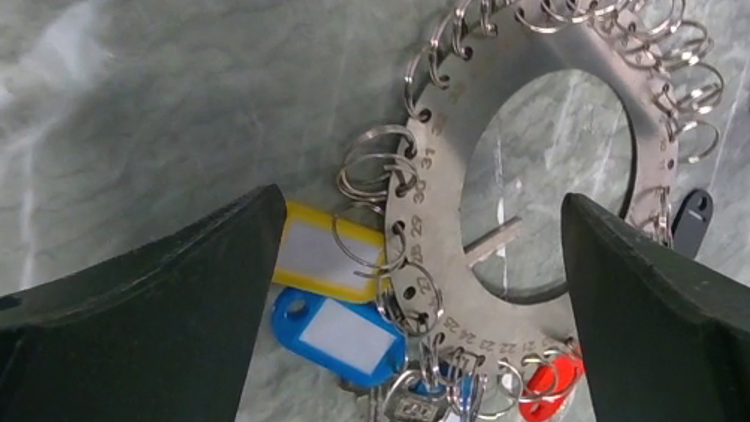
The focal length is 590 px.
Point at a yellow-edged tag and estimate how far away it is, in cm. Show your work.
Position in the image: (324, 252)
Edges: (319, 293), (338, 218)
Apparent span = sqrt((338 - 319)**2 + (293 - 218)**2) = 77 px
Physical span ~ 2.3 cm
Distance = focal length * physical span / apparent span = 590 * 2.3 / 77 = 17.6 cm
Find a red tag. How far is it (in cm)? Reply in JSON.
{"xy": [552, 380], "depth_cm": 23.3}
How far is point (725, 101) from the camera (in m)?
0.262
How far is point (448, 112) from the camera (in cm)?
17.8
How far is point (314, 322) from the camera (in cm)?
17.0
